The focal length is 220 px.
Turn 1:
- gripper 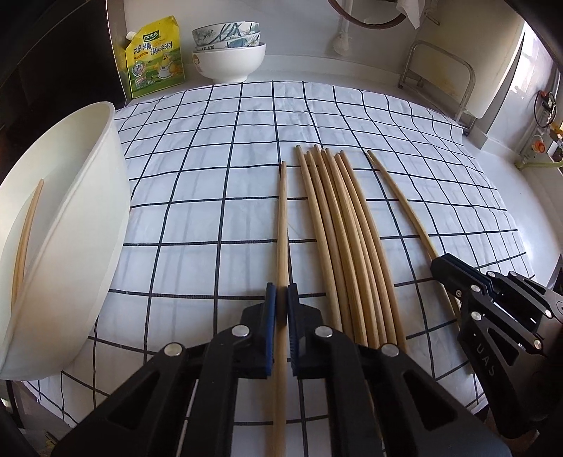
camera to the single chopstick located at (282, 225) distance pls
153 millimeters or so.

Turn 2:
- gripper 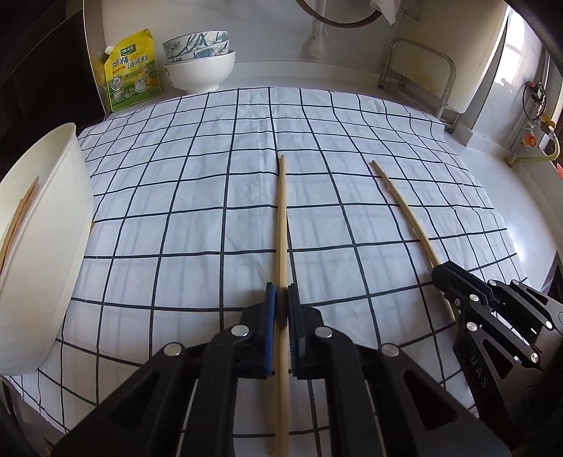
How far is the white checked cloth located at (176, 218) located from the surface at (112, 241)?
Looks like 64 millimeters.

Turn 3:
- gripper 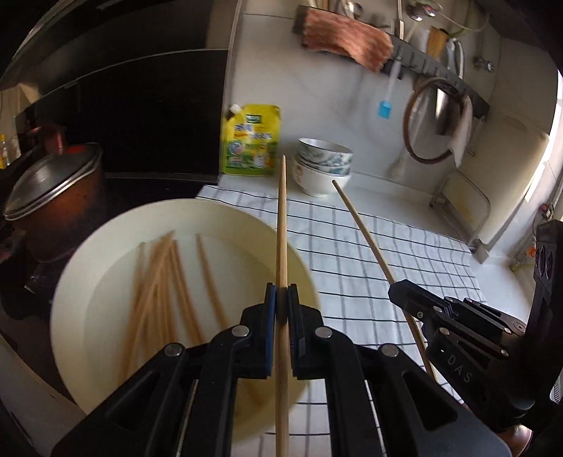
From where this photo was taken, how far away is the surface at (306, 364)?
66 millimeters, roughly.

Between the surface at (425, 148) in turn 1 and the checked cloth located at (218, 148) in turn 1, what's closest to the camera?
Going with the checked cloth located at (218, 148) in turn 1.

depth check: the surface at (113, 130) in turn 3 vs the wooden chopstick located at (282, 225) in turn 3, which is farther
That's the surface at (113, 130) in turn 3.

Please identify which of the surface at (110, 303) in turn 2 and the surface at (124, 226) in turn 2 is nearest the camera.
It's the surface at (110, 303) in turn 2.

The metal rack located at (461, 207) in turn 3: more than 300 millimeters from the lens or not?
Yes.

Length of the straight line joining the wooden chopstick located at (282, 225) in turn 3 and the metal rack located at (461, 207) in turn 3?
About 631 millimeters apart.

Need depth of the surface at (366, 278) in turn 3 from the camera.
It's about 333 millimeters away.

